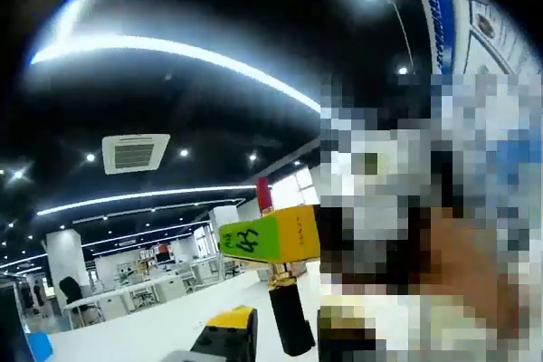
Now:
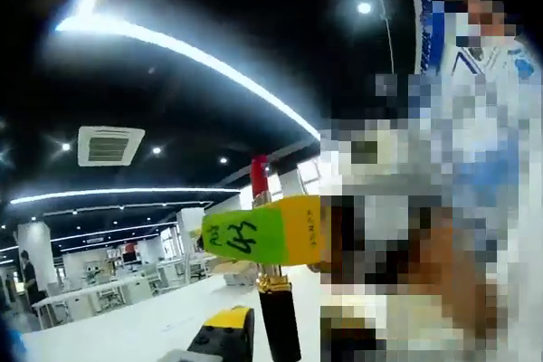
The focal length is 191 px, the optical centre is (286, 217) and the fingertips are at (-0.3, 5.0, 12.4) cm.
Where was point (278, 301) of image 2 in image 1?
[288, 298]
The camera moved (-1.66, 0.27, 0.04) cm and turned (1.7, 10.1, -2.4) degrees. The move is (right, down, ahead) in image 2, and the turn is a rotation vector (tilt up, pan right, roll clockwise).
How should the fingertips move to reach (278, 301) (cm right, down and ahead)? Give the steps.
Same point in image 1: (288, 298)
Lens distortion: small
Corrected for the turn = (288, 298) rotated by (-1.7, -10.1, 2.4) degrees = (250, 305)
Disparity in x = 250 - 278 = -28 px
Pixels from centre = 250 - 286 = -36 px
Depth = (focal length * move right - pixels from centre * move ahead) / disparity = (191 * (-1.66) - (-36) * 0.04) / (-28) = (-317.06 - (-1.44)) / (-28) = -315.62 / (-28) = 11.3 cm
Right of the camera: about -0.5 cm
Down from the camera: about 5.4 cm
From the fingertips = (right, down, depth) - fingertips = (-0.5, 5.4, 11.3) - (-0.3, 5.0, 12.4) = (-0.2, 0.4, -1.1) cm
Between the fingers? yes
